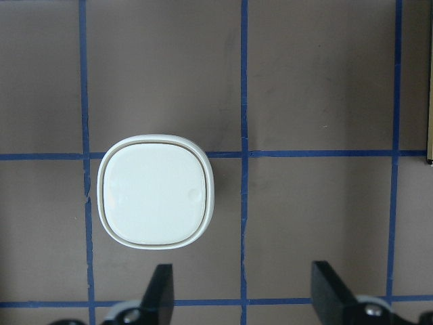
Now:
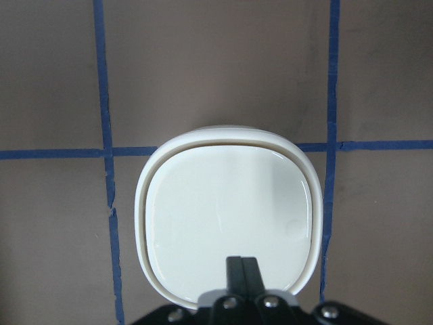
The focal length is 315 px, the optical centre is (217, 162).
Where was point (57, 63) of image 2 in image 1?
[53, 92]
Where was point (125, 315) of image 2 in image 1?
[95, 280]
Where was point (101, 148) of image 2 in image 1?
[81, 153]
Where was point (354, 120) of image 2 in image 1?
[259, 136]
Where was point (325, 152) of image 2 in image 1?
[240, 158]
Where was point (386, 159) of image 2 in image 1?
[283, 163]
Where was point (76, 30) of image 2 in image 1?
[68, 70]
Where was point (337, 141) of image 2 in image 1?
[249, 150]
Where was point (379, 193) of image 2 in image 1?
[279, 187]
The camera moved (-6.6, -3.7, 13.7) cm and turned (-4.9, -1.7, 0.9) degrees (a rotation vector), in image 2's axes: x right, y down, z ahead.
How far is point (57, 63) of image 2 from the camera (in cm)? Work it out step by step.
In image 1: (53, 92)
Lens distortion: small
Corrected for the turn = (53, 92) rotated by (4.9, 1.7, -0.9) degrees = (60, 67)
Parallax in y = 67 − 63 = 4 px, too small to triangulate
Depth by eye ≈ 32.2 cm
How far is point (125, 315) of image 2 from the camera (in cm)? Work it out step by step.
In image 1: (95, 280)
Lens distortion: small
Corrected for the turn = (95, 280) rotated by (4.9, 1.7, -0.9) degrees = (110, 251)
Parallax in y = 251 − 315 = -64 px
Pixels from centre = 251 − 162 = 89 px
Depth = (focal length × move down − pixels from centre × move ahead) / parallax = (315 × (-3.7) − 89 × 13.7) / (-64) = (-1165.5 − 1219.3) / (-64) = -2384.8 / (-64) = 37.3 cm
